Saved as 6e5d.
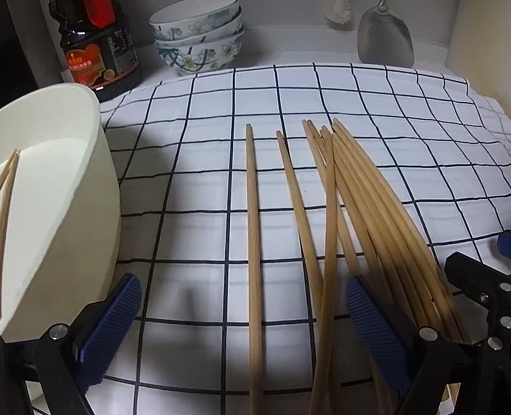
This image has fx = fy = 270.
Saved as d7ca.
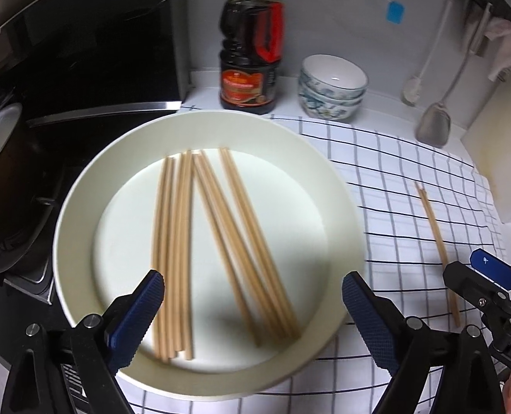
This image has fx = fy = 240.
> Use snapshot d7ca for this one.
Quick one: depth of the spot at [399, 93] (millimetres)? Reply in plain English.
Depth: 416 millimeters.
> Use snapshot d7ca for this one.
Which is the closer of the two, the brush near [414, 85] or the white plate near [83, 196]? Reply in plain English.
It's the white plate.
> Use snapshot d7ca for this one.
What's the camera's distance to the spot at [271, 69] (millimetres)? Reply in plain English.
About 321 millimeters from the camera.
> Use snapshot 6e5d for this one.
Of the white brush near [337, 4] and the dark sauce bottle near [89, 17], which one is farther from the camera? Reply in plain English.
The white brush, it's more distant.
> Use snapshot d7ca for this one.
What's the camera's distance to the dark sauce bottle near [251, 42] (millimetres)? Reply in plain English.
That's 286 millimeters.
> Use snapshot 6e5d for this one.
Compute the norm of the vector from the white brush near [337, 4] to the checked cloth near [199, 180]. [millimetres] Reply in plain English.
Looks like 348 millimeters.
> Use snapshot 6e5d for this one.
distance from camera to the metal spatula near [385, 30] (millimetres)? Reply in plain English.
It's about 276 millimeters away.
